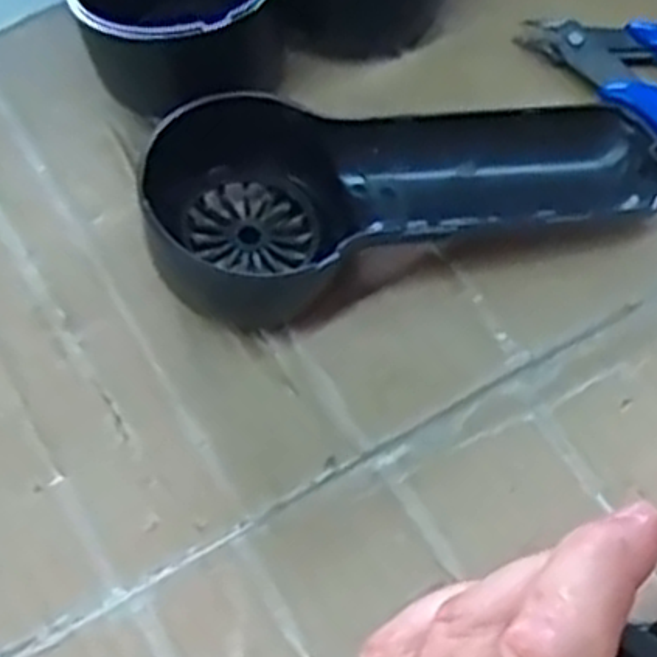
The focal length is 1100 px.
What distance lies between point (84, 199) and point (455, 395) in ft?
0.424

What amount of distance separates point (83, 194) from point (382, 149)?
9.4cm

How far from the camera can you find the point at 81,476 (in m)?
0.303

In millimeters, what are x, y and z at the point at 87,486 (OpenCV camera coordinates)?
(-65, 43, 302)

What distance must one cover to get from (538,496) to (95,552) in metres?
0.119

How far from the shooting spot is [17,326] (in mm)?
323

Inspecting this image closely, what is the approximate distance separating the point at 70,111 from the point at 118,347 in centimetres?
8.6

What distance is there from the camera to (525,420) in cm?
30.4

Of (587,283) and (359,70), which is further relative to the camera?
(359,70)

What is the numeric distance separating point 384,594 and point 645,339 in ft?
0.352

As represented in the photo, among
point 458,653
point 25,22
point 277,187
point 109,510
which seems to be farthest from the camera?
point 25,22

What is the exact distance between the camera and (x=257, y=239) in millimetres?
325

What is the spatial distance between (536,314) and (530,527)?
0.065 meters

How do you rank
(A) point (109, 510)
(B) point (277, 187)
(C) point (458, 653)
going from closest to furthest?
(C) point (458, 653) < (A) point (109, 510) < (B) point (277, 187)

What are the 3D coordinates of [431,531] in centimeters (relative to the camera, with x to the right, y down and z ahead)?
(2.7, 5.4, 29.1)

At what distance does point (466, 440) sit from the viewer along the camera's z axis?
0.303 meters

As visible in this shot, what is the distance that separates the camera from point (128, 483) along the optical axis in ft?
0.991

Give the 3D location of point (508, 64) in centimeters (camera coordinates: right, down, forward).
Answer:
(5.9, -8.6, 36.2)

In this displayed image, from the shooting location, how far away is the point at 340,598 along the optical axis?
0.928 ft

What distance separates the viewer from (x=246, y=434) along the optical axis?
1.011 feet

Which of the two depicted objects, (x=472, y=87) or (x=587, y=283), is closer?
(x=587, y=283)

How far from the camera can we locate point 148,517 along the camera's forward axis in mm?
297

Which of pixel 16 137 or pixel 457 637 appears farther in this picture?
pixel 16 137
